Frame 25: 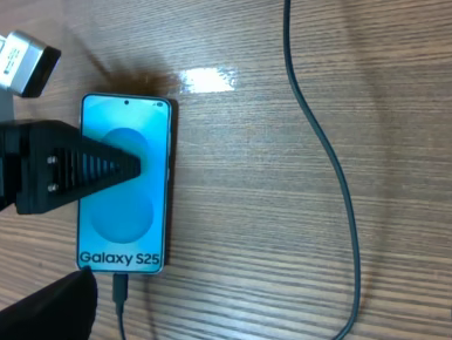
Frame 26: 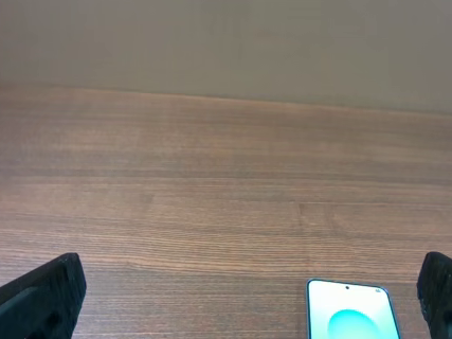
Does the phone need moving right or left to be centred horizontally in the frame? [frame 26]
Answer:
left
